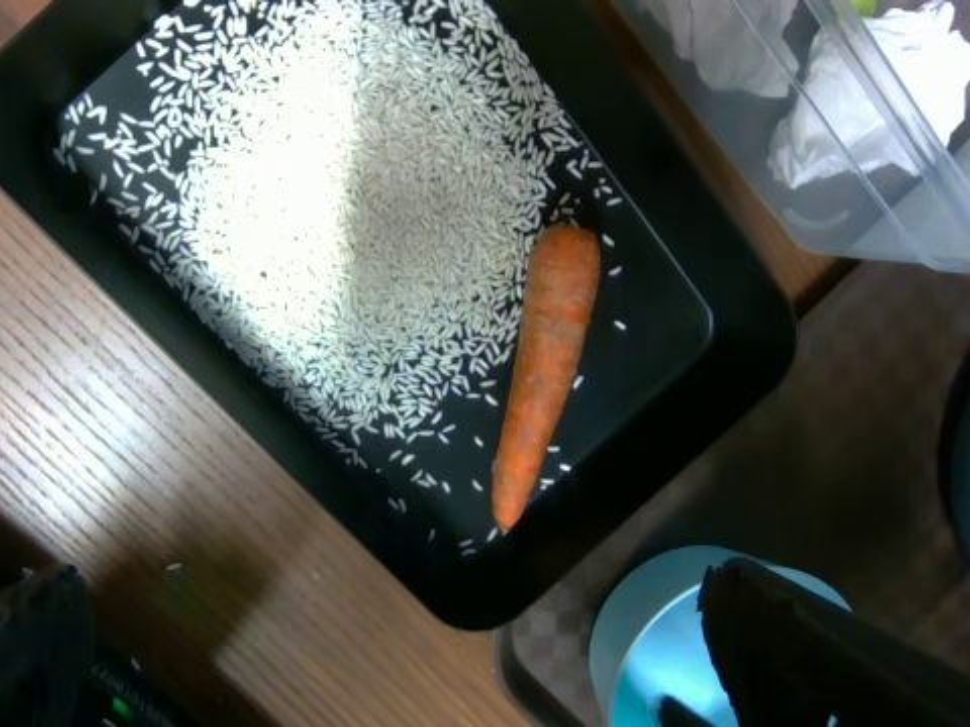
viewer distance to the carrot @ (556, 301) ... 25 cm
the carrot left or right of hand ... right
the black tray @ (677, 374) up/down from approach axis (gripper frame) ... 6 cm down
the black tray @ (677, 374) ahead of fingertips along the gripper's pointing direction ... 19 cm
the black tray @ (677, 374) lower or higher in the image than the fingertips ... higher
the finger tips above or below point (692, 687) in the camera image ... above
